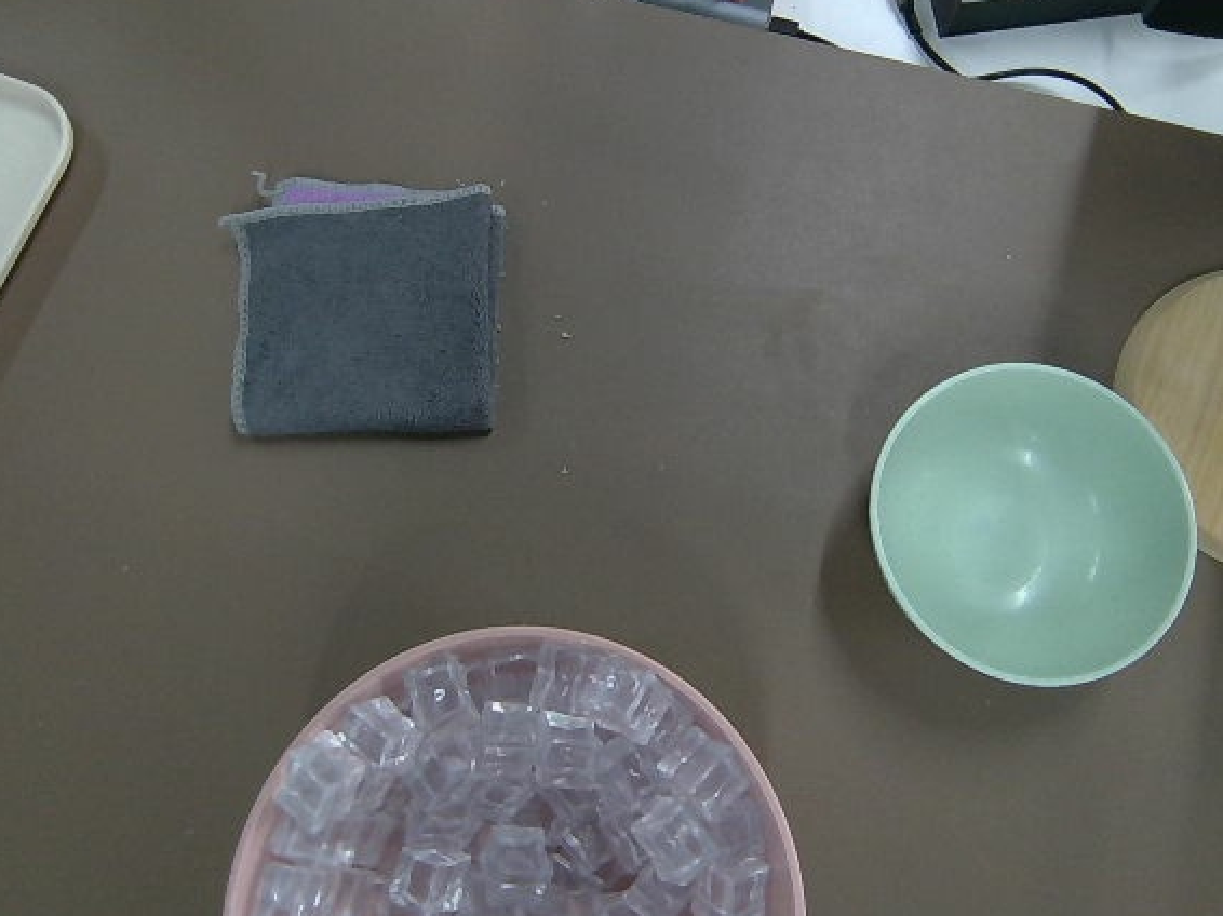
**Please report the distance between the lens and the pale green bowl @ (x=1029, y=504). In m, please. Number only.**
0.460

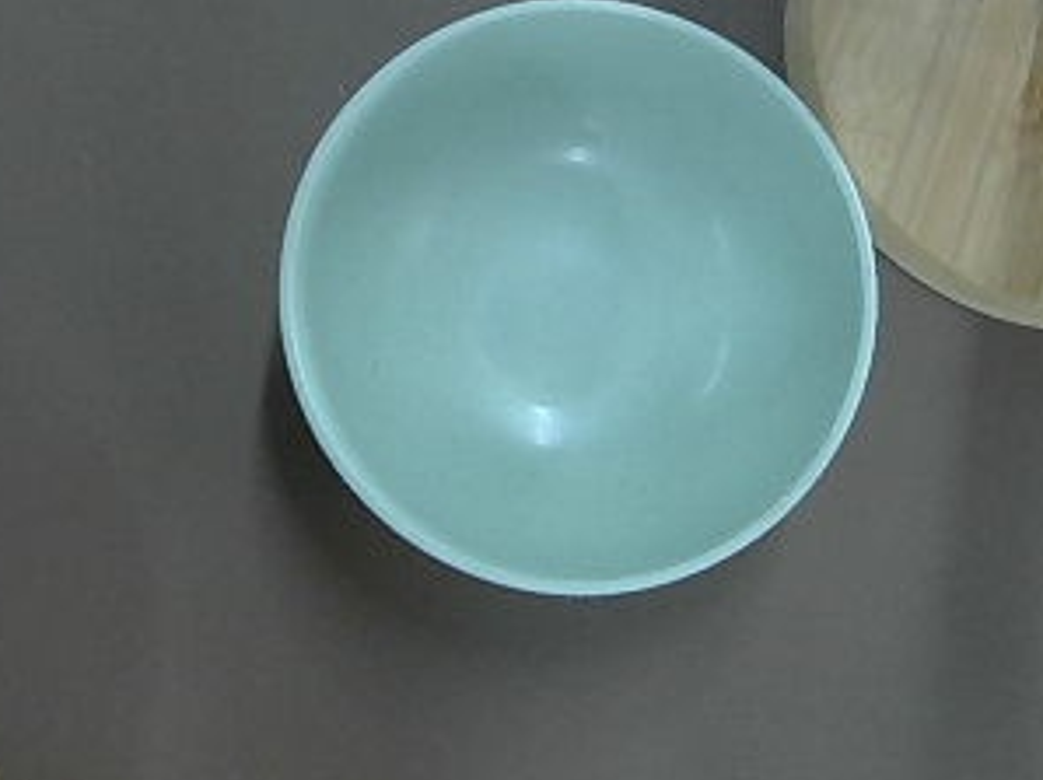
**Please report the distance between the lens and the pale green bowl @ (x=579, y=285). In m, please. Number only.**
0.413

